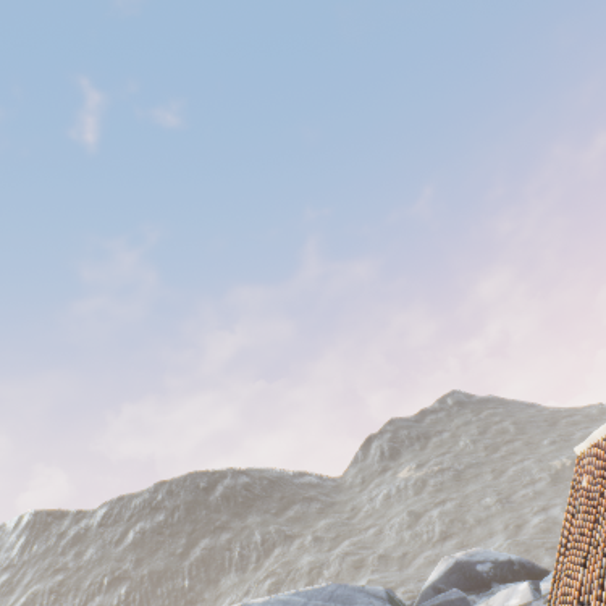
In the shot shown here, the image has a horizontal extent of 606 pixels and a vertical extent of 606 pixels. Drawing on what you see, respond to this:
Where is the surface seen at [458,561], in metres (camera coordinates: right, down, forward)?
(8.85, 14.90, 28.38)

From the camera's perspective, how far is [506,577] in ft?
89.4

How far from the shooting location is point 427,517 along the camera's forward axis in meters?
72.5

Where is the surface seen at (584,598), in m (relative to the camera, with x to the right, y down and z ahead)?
(4.31, 4.58, 7.57)

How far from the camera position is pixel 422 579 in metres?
51.8

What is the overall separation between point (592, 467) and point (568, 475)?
72510 mm

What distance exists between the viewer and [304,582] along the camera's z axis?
65.1 metres

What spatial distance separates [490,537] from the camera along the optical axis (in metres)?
58.2

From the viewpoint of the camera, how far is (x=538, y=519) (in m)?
56.7

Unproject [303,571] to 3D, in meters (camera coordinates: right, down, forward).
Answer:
(0.10, 36.95, 68.18)

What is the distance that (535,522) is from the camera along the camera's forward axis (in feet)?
185

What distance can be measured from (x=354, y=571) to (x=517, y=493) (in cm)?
2560

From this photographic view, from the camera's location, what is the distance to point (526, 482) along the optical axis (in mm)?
73982

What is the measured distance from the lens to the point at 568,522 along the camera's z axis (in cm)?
954
